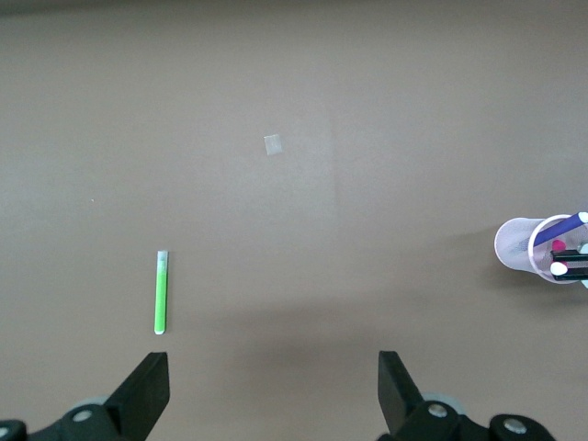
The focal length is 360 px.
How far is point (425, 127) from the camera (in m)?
0.557
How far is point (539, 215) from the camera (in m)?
0.554
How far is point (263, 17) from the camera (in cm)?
56.3
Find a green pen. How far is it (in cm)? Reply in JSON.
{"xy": [161, 292], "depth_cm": 56.2}
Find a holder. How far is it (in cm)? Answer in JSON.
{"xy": [534, 248], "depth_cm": 47.6}
